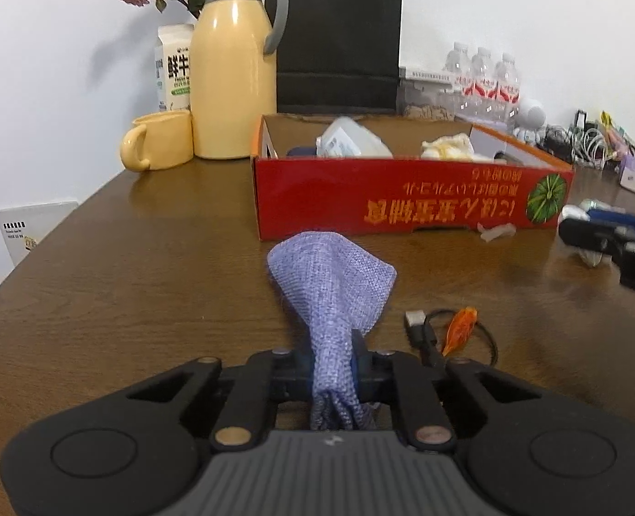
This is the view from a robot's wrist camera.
how far away is the surface at <199, 23> from the camera in this shot
Report lengths in m. Answer in JSON.
Answer: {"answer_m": 0.398}
Locate the purple fabric pouch and estimate the distance from the camera (m). Answer in JSON.
Answer: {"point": [337, 295], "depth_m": 0.148}
Where in the image do you see the red cardboard box, and how far from the camera (in m)? Answer in JSON.
Answer: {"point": [405, 203], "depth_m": 0.274}
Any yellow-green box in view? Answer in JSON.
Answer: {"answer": false}
